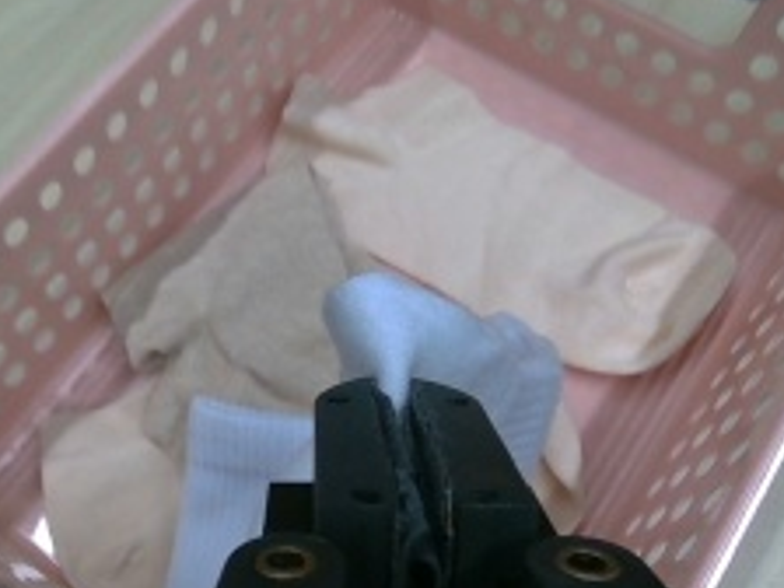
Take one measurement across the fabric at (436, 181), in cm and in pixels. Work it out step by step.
Real size ~ 17.1 cm
Edge pixels: (295, 98), (690, 331)
Size in the image = sqrt((690 - 295)**2 + (331 - 98)**2) = 459 px
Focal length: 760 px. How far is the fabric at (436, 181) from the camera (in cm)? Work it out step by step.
Depth = focal length * real size / size in the image = 760 * 17.1 / 459 = 28.3 cm
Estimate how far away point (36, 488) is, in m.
0.263
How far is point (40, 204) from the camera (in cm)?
22.3
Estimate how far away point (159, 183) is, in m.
0.268
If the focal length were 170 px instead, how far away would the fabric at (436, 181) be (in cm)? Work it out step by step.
Depth = focal length * real size / size in the image = 170 * 17.1 / 459 = 6.3 cm
